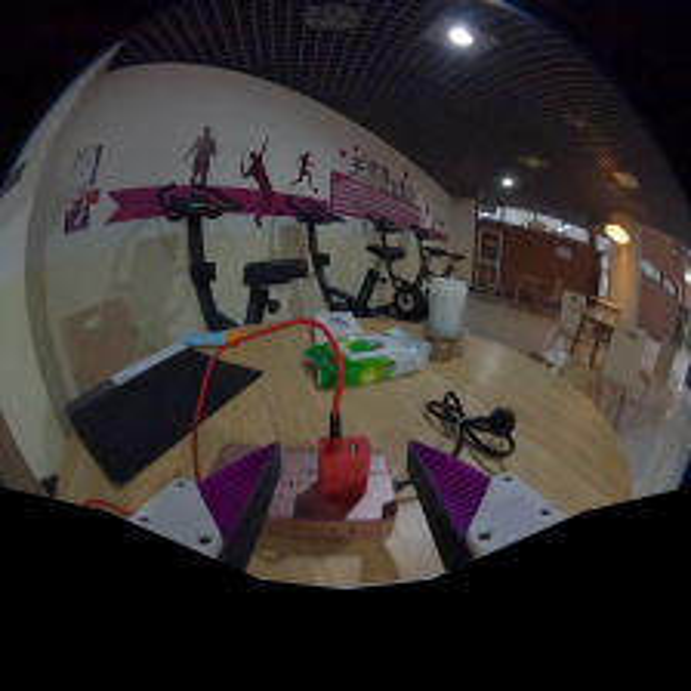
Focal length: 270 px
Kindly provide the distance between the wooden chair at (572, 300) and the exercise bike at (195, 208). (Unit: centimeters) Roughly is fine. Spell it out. Three hundred fifty-five centimetres.
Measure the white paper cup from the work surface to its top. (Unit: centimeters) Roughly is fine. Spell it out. Fifteen centimetres.
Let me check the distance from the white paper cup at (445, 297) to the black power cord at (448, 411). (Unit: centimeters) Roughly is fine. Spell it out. Twenty-eight centimetres.
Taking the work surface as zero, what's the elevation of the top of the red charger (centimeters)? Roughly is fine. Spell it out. Eight centimetres.
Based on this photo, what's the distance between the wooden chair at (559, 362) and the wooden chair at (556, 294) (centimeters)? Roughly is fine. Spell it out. Five hundred twenty-six centimetres.
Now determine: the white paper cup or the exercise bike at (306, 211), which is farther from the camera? The exercise bike.
